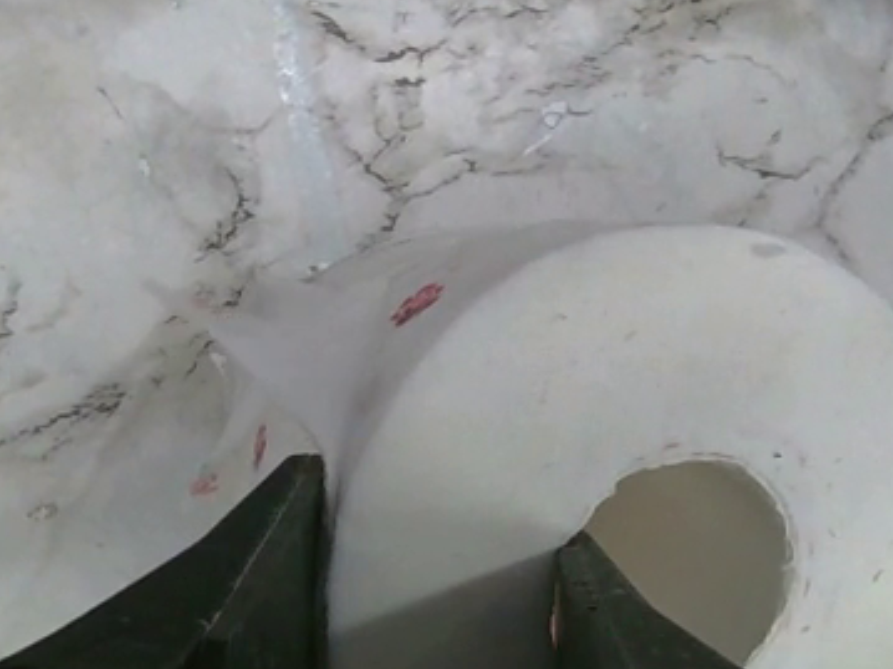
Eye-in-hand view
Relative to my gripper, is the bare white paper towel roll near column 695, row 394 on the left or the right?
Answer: right
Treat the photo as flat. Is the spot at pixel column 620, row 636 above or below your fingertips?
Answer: below
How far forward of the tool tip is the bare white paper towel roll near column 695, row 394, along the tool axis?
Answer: 1.1 cm
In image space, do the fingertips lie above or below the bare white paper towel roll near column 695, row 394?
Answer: below
